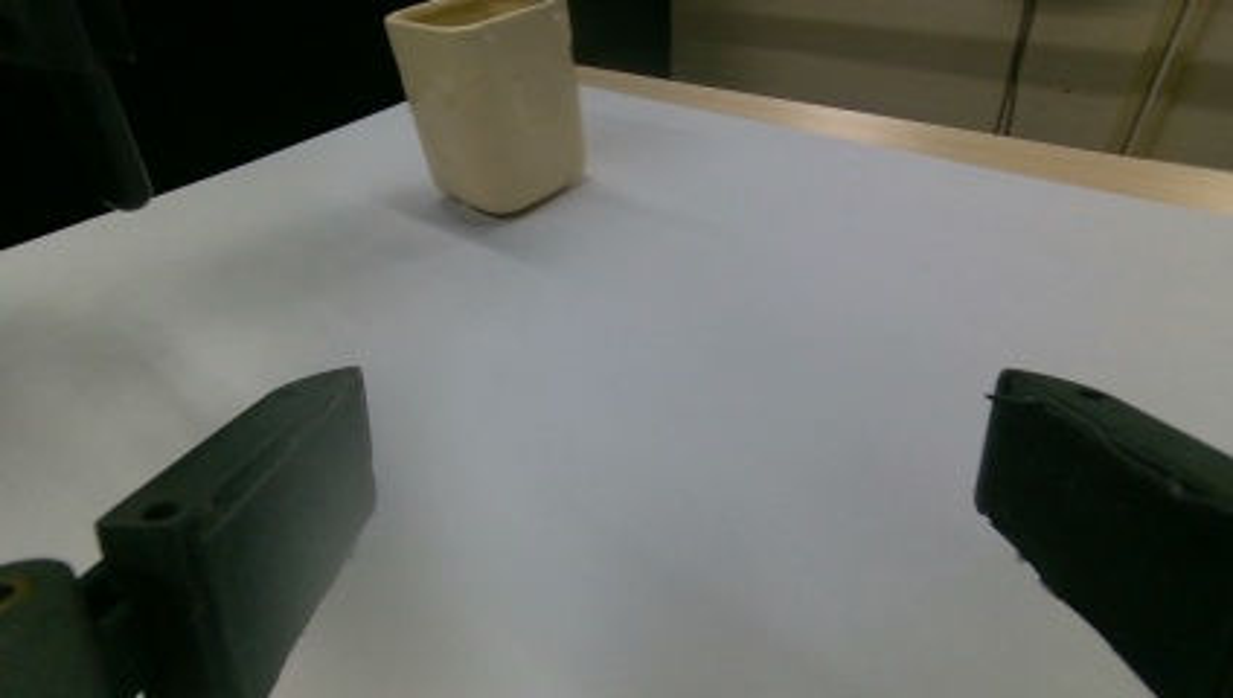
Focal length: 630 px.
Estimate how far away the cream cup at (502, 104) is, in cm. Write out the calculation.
Real size ≈ 9.3 cm
Edge pixels: (414, 116), (575, 95)
Apparent size = √((575 - 414)² + (116 - 95)²) = 162 px
Distance from the camera = focal length · real size / apparent size = 630 · 9.3 / 162 = 36.2 cm
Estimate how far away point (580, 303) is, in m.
0.302
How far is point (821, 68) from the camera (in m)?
1.445
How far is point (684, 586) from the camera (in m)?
0.186
